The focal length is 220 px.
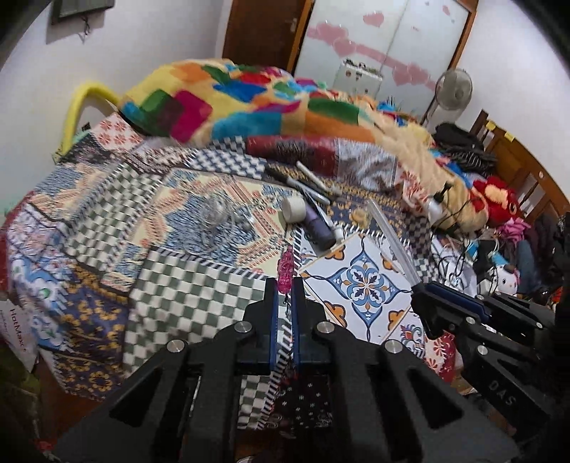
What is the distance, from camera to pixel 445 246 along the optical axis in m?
0.522

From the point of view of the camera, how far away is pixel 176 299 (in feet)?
0.731

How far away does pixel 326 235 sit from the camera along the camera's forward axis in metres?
0.297

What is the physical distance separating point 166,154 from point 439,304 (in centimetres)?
49.5

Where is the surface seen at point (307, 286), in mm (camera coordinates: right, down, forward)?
(28, 74, 273)

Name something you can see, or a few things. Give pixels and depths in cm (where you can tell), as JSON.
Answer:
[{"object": "purple thread spool", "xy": [318, 230]}, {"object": "pen", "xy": [401, 250], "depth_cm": 15.5}, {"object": "white tape roll", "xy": [294, 209], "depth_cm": 30.7}, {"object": "pink charm", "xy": [286, 268]}, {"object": "colourful blanket", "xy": [249, 100], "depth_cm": 57.4}, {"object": "patchwork bedspread", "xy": [185, 296], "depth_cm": 22.8}]

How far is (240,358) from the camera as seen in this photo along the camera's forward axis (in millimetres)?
67

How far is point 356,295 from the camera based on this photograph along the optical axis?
10.91 inches

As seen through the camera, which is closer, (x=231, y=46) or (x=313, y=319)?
(x=313, y=319)

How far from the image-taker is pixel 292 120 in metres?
0.471

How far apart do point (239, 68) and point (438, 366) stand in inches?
47.63

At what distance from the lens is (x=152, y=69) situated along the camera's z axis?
1.101m

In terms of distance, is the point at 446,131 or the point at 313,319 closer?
the point at 313,319

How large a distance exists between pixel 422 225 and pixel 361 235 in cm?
20.3

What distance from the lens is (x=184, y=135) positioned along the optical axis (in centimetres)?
50.5

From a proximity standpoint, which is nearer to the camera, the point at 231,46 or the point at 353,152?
the point at 353,152

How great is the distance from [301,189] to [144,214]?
0.874 feet

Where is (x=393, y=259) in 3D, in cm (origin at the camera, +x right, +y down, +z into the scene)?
(17.9, 4.9, 32.9)
